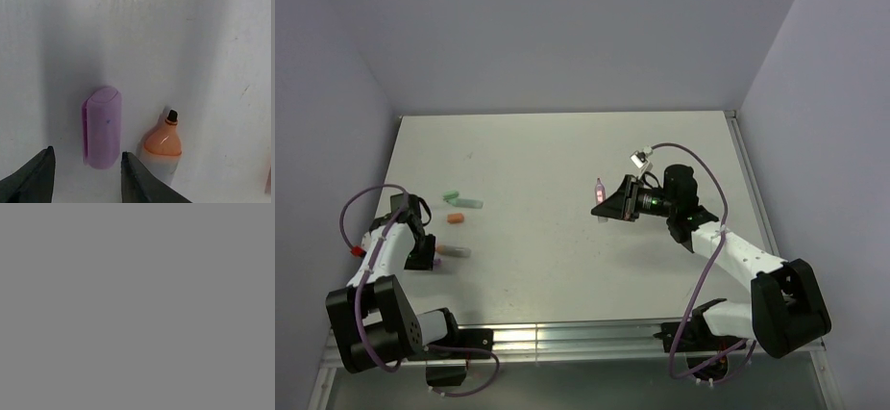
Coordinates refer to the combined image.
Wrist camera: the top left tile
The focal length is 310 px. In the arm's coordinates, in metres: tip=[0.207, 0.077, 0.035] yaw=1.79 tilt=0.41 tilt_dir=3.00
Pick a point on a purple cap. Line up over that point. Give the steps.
Purple cap: pixel (102, 128)
Where the gripper would land: (84, 142)
Error right in the picture ~ 0.008 m
Error up in the picture ~ 0.010 m
Picture right, in the arm's axes = (cos(yaw), sin(yaw)) = (cos(1.79), sin(1.79)) = (-0.217, 0.976)
Picture up, in the arm's axes = (-sin(yaw), cos(yaw)) = (-0.976, -0.217)
Move = error right * picture right + error up * picture up = 0.008 * (-0.217, 0.976) + 0.010 * (-0.976, -0.217) = (-0.011, 0.006) m
New position = tip + move = (0.207, 0.077) + (-0.011, 0.006) = (0.196, 0.083) m
Distance to move = sqrt((-0.011)**2 + 0.006**2) = 0.013 m
Lined up already (within 0.02 m)? 0.013 < 0.02, so yes
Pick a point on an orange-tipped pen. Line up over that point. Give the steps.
Orange-tipped pen: pixel (163, 153)
Where the gripper would land: (84, 142)
Error right in the picture ~ 0.045 m
Error up in the picture ~ -0.014 m
Picture right, in the arm's axes = (cos(yaw), sin(yaw)) = (cos(1.79), sin(1.79)) = (-0.217, 0.976)
Picture up, in the arm's axes = (-sin(yaw), cos(yaw)) = (-0.976, -0.217)
Move = error right * picture right + error up * picture up = 0.045 * (-0.217, 0.976) + (-0.014) * (-0.976, -0.217) = (0.004, 0.047) m
New position = tip + move = (0.207, 0.077) + (0.004, 0.047) = (0.211, 0.124) m
Distance to move = sqrt(0.004**2 + 0.047**2) = 0.047 m
Lined up already (within 0.02 m)? 0.047 >= 0.02, so no
